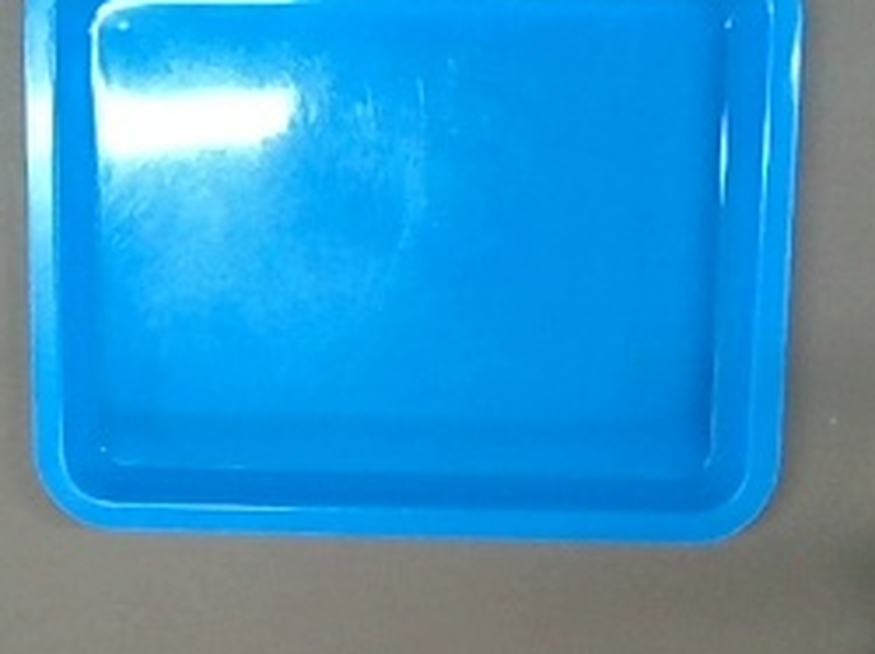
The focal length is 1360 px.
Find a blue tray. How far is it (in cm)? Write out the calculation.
Location: (57, 225)
Opposite edges: (29, 236), (792, 236)
Size in the image = 792 - 29 = 763 px
True size ≈ 33.4 cm
Depth = focal length * true size / size in the image = 1360 * 33.4 / 763 = 59.5 cm
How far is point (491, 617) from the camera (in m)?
0.644
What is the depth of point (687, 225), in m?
0.612
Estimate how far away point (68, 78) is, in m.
0.598
